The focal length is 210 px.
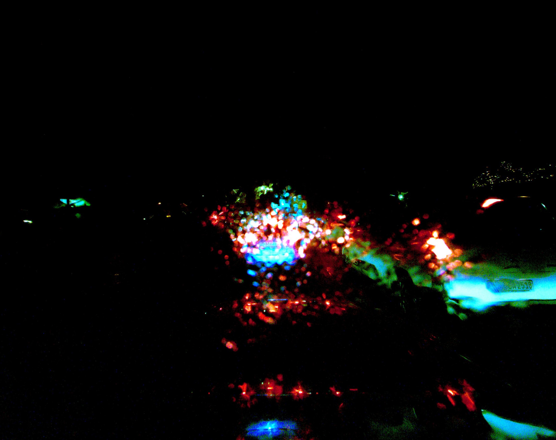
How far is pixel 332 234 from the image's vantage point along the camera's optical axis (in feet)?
32.5

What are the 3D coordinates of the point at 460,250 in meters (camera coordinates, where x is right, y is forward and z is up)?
(2.24, 2.61, -0.39)

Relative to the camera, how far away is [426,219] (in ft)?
9.30

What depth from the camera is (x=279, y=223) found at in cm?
591

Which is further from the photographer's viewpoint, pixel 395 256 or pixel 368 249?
pixel 368 249

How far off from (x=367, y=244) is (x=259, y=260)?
277cm

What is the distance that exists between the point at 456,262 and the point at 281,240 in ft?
12.6

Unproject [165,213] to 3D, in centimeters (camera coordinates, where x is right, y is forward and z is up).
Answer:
(-1033, 1850, 43)

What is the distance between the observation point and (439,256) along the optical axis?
8.72 feet

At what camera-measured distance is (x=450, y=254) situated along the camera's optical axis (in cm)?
264

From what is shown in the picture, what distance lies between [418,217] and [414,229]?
187 mm

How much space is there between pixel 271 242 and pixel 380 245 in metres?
2.79

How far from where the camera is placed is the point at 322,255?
8.88 meters

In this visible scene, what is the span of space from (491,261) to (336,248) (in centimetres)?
728

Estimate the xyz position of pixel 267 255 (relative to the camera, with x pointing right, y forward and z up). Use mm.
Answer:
(-390, 5666, -989)

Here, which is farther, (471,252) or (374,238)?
(374,238)

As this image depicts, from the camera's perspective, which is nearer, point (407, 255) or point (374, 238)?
point (407, 255)

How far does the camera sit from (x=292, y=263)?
18.6ft

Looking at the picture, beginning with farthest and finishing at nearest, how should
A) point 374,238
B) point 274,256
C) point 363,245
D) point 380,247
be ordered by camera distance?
1. point 274,256
2. point 363,245
3. point 374,238
4. point 380,247

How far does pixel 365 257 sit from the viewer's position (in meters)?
4.64

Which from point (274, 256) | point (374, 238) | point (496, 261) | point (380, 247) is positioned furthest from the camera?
point (274, 256)

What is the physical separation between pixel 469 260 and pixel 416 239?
609mm

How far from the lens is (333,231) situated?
9887 mm
